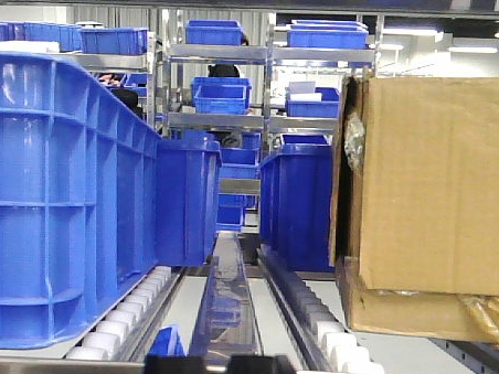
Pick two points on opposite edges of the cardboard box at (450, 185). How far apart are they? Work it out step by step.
True size: about 19.3 cm
Opposite edges: (449, 338), (451, 78)
Size in pixels = sqrt((451 - 449)^2 + (338 - 78)^2) = 260 px
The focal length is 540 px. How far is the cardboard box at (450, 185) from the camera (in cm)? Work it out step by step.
Distance from the camera = focal length * true size / size in pixels = 540 * 19.3 / 260 = 40.1 cm
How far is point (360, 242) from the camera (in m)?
0.408
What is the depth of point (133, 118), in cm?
49.5
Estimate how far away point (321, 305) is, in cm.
55.1
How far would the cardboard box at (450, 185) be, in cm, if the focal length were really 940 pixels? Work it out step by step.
Distance from the camera = focal length * true size / size in pixels = 940 * 19.3 / 260 = 69.8 cm
